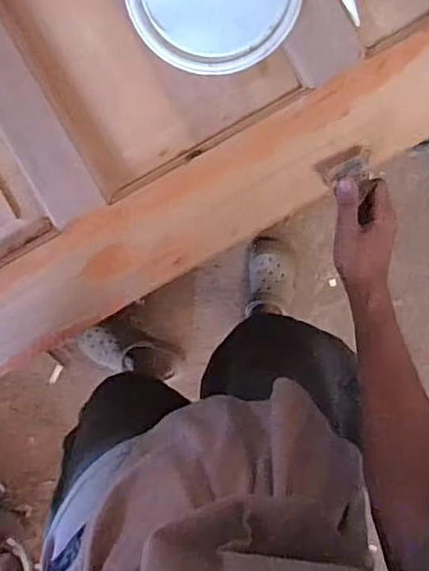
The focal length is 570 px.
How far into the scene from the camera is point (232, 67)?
1.828 feet

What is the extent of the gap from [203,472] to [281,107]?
36.2 cm

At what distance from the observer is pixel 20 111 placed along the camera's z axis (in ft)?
1.960

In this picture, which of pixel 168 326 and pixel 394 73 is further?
pixel 168 326

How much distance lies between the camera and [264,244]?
142.2 cm

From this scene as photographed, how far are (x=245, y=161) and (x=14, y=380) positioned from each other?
1200 millimetres

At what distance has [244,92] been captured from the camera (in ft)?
1.881

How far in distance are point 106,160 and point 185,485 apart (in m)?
0.331

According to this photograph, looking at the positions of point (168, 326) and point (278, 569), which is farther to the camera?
point (168, 326)

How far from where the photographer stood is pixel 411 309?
58.45 inches

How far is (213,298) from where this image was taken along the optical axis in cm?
148.5

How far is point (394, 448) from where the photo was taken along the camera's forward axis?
0.501m

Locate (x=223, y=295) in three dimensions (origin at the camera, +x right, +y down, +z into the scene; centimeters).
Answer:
(2.6, 2.1, 147.9)

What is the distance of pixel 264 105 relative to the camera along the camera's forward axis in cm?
57.2

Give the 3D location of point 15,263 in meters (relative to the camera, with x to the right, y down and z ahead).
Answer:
(-0.210, -0.026, 0.621)

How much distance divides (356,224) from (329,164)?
0.069m

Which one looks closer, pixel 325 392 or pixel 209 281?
pixel 325 392

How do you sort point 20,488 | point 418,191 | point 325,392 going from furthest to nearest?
point 20,488 > point 418,191 > point 325,392

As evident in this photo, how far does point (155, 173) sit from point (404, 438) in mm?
358

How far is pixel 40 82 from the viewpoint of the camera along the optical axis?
588 millimetres

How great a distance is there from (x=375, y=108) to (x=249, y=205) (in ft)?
0.543

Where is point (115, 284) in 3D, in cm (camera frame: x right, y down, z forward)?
(-10.4, -0.3, 61.4)

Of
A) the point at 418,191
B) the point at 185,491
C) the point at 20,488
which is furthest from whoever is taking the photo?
the point at 20,488
